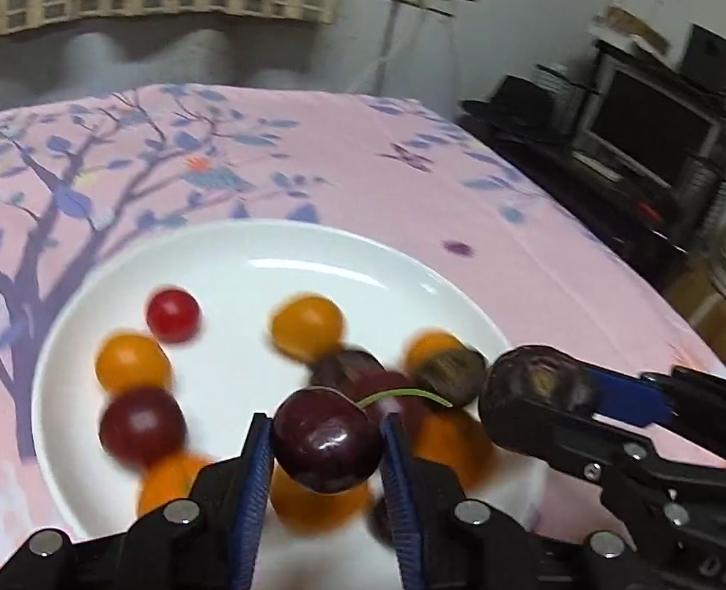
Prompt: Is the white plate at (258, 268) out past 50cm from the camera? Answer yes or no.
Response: No

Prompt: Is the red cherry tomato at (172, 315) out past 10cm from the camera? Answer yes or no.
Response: Yes

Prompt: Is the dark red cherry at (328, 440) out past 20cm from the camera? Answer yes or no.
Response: No

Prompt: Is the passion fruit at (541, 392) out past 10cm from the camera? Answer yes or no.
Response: Yes

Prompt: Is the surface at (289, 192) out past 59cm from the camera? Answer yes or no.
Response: No

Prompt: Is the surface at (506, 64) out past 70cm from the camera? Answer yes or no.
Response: Yes

